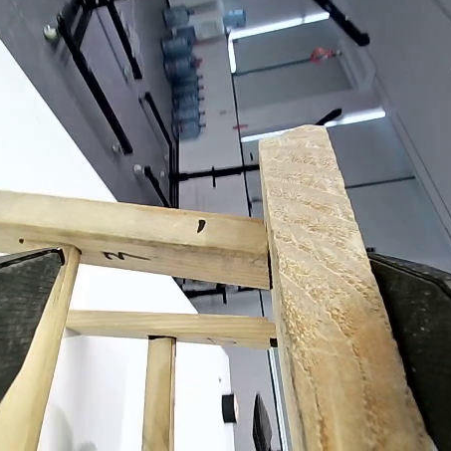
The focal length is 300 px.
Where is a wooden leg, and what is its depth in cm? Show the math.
Location: (160, 368)
Edges: (145, 393), (173, 394)
Size in the image = √((173 − 145)² + (394 − 393)²) = 28 px
Actual size ≈ 1.9 cm
Distance from the camera = focal length × actual size / size in the image = 300 × 1.9 / 28 = 20.4 cm
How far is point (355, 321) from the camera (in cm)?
7.2
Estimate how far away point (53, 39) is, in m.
1.658
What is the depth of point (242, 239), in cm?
10.0
